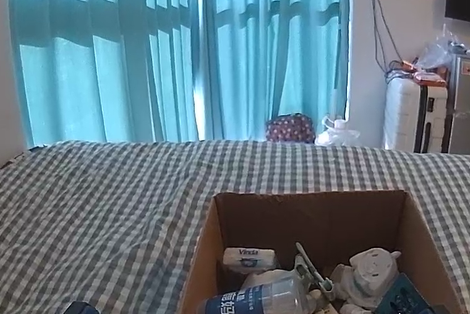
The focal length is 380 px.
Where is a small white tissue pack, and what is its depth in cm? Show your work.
Location: (251, 258)
Endpoints: (222, 260), (277, 262)
Span in the image = sqrt((277 - 222)^2 + (262 - 260)^2) = 55 px
Real span: about 5.6 cm
Distance from the camera = focal length * real span / span in the image = 380 * 5.6 / 55 = 38.7 cm
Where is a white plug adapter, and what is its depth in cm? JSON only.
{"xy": [373, 269], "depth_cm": 36.6}
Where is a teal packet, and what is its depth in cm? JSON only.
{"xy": [402, 300], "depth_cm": 30.4}
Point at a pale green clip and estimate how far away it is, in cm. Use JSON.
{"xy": [311, 269], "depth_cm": 36.4}
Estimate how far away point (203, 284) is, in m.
0.335
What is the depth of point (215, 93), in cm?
233.2
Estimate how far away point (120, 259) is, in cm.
43.7
